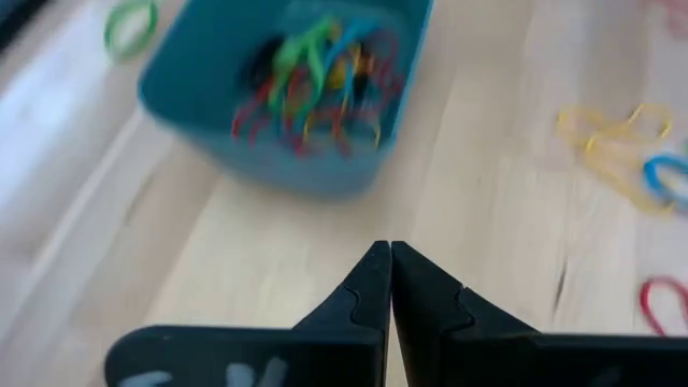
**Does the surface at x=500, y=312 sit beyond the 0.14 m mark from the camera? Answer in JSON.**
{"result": false}

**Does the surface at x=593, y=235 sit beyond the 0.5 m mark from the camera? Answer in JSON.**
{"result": false}

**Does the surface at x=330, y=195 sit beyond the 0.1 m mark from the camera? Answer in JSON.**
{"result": true}

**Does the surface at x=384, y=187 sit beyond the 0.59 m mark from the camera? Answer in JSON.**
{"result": false}

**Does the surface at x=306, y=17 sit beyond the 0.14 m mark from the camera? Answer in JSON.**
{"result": true}

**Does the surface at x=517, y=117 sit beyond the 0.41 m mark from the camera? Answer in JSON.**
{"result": false}

